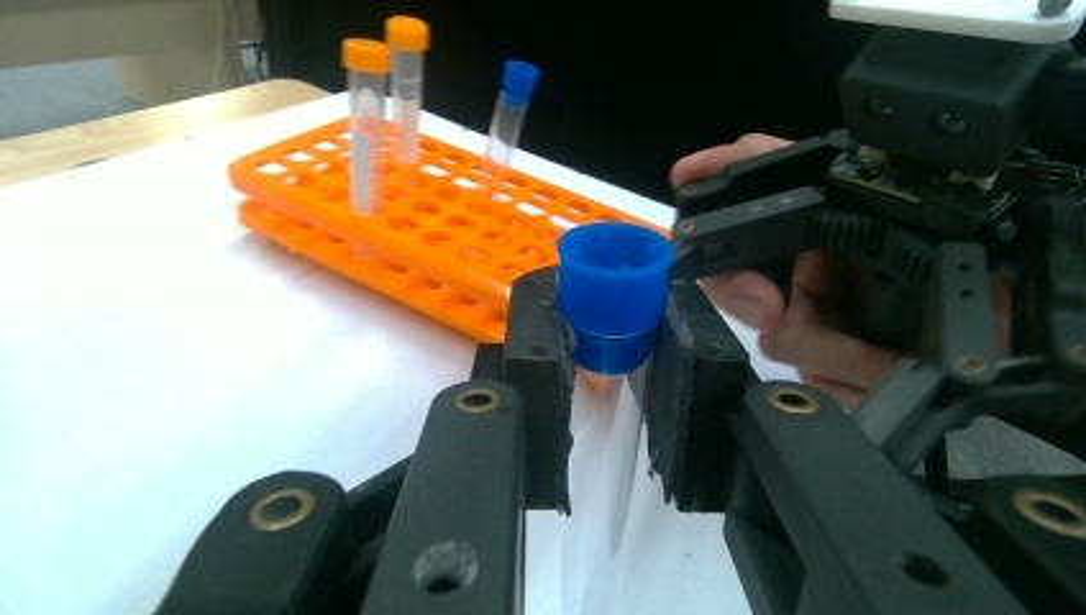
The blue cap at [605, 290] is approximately 1.7 cm in width.
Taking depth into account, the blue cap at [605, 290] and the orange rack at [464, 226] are 23.6 cm apart.
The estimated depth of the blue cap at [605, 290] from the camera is 8.8 cm.
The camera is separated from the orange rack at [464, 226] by 31.4 cm.
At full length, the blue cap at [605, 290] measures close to 2.7 cm.
